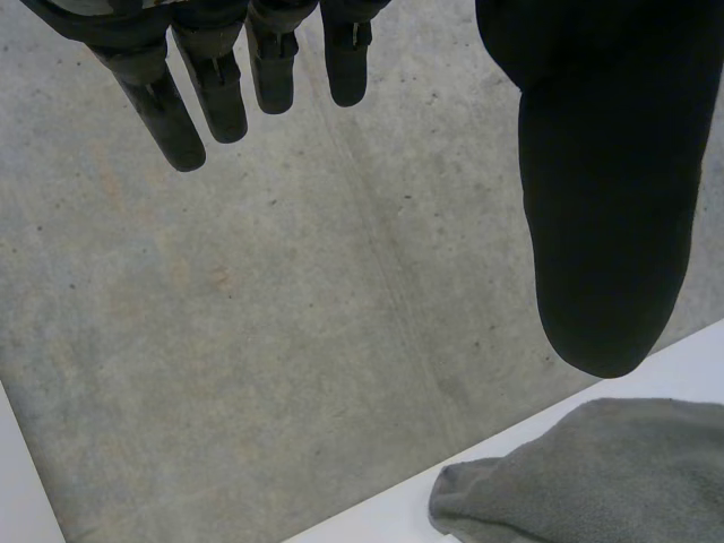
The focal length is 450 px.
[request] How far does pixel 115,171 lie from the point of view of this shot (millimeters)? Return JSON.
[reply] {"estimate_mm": 650}
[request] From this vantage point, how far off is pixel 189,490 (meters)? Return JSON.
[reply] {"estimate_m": 0.649}
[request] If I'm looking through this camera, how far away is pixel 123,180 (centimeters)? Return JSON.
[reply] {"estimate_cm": 65.2}
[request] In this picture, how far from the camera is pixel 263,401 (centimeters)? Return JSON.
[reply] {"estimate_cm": 67.6}
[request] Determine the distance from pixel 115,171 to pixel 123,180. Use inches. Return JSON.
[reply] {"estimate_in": 0.7}
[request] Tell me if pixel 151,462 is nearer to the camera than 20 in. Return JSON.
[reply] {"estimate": false}
